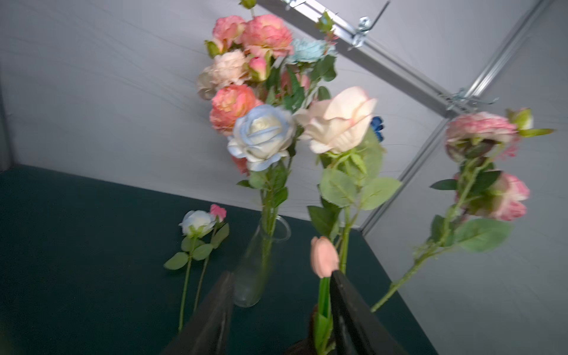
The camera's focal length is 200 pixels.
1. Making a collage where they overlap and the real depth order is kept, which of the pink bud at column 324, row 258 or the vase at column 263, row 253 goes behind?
The vase.
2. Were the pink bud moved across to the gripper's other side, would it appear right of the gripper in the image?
No.
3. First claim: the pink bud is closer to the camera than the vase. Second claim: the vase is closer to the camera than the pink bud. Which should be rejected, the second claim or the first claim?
The second claim.
